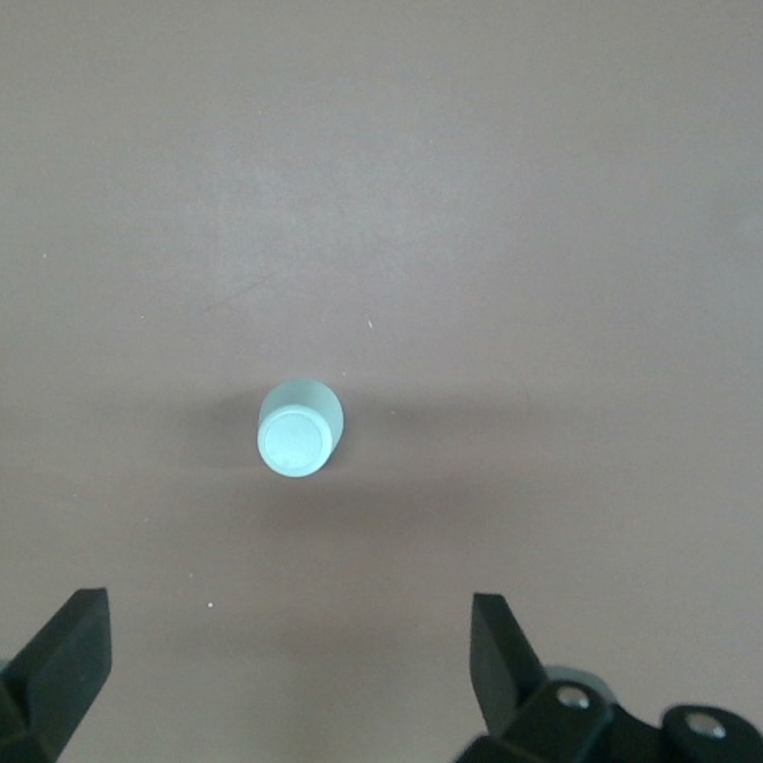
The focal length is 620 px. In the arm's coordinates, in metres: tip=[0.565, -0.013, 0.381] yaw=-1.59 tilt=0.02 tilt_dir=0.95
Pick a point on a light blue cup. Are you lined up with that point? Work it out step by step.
Light blue cup: pixel (299, 412)
Where the gripper would land: (325, 420)
Gap right in the image ≈ -0.018 m
Gap up in the image ≈ 0.007 m
Image right, in the arm's axes = (cos(yaw), sin(yaw)) = (cos(-1.59), sin(-1.59)) = (-0.019, -1.000)
Image up, in the arm's axes = (-sin(yaw), cos(yaw)) = (1.000, -0.019)
Move = gap right * image right + gap up * image up = -0.018 * (-0.019, -1.000) + 0.007 * (1.000, -0.019) = (0.007, 0.018) m
Goal = tip + move = (0.565, -0.013) + (0.007, 0.018) = (0.572, 0.005) m
Distance to move = sqrt(0.007^2 + 0.018^2) = 0.019 m
Lined up (within 0.02 m)? 0.019 < 0.02, so yes
